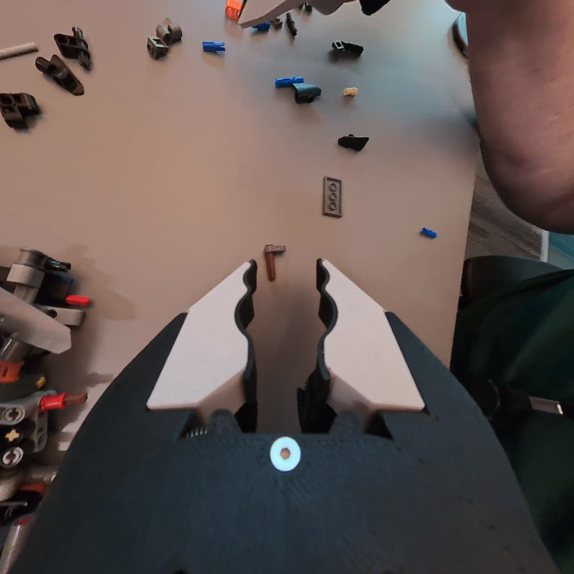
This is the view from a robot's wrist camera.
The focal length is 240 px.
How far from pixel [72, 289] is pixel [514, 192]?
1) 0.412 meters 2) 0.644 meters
1

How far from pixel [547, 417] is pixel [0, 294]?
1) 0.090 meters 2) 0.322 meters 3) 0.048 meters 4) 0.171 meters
2

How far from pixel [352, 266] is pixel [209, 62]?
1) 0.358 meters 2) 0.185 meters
2

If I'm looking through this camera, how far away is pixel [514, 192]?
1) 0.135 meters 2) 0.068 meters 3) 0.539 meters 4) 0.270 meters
4

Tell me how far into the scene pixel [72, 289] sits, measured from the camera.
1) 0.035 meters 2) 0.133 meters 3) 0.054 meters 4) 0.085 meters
2

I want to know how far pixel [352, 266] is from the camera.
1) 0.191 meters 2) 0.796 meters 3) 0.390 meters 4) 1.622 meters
1

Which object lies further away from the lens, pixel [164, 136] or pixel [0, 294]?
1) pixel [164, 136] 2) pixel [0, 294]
1

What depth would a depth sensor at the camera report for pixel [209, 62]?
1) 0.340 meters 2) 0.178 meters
2

